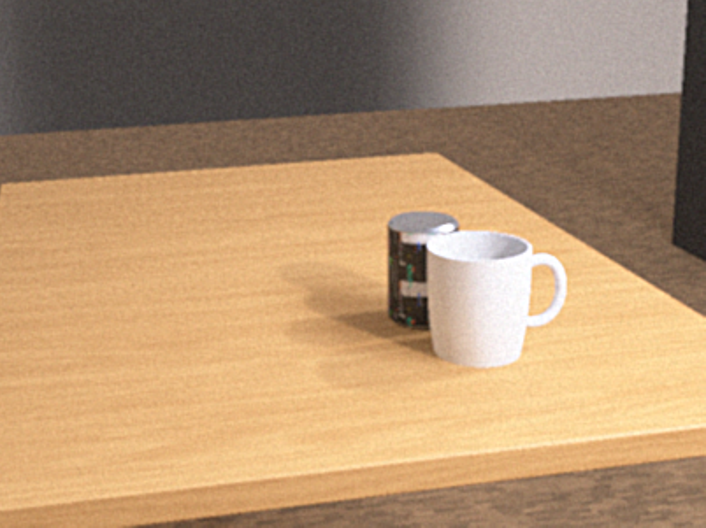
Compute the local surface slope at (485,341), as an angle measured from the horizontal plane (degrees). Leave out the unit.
83
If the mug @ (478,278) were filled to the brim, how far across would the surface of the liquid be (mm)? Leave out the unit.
93
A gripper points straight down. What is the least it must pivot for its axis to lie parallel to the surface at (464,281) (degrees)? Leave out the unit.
1
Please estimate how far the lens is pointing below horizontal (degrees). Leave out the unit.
18
